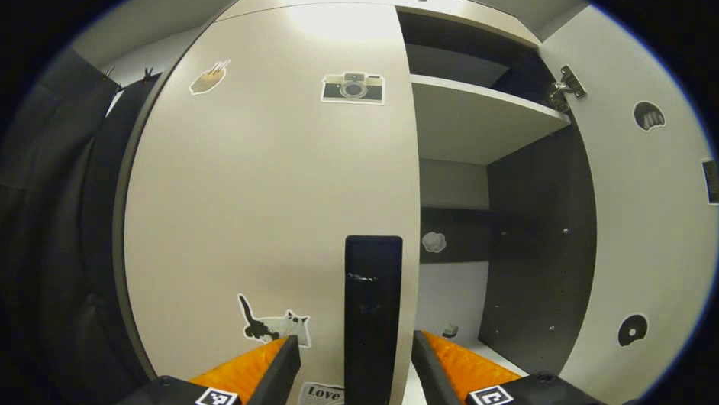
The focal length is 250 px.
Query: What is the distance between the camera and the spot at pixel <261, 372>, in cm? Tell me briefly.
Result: Approximately 8.2 centimeters.
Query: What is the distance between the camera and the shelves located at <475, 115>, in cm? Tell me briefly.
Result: Approximately 26.8 centimeters.
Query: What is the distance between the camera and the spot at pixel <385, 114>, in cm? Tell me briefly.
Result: Approximately 16.1 centimeters.
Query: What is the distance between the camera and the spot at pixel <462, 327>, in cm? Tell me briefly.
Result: Approximately 39.7 centimeters.
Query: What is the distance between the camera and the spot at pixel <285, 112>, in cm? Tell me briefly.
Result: Approximately 16.0 centimeters.
